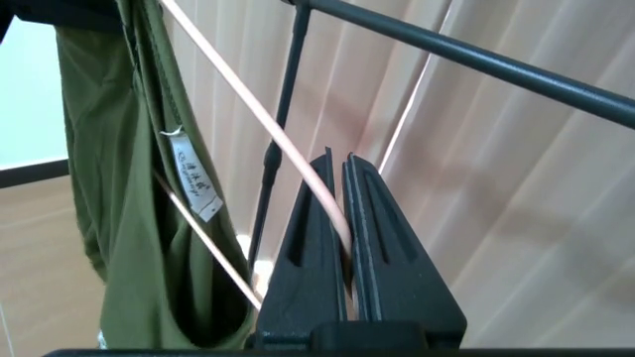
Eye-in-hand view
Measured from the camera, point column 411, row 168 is 708 millimeters away.
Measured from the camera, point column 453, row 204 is 675 millimeters away.
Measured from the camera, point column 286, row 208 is 1016 millimeters away.
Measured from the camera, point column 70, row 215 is 1326 millimeters away.
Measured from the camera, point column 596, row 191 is 515 millimeters away.
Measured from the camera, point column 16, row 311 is 1001 millimeters away.
